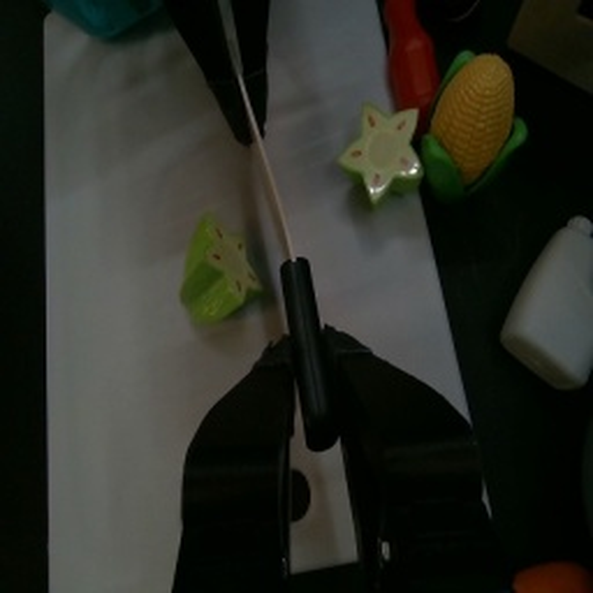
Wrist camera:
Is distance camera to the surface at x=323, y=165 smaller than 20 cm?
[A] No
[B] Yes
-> [A] No
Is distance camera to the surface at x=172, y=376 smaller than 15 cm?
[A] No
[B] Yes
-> [A] No
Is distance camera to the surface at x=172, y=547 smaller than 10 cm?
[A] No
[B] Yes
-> [A] No
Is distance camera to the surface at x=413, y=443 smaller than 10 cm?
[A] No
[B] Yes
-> [B] Yes
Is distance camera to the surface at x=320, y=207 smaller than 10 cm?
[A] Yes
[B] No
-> [B] No
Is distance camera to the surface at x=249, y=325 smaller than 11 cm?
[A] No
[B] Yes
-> [A] No
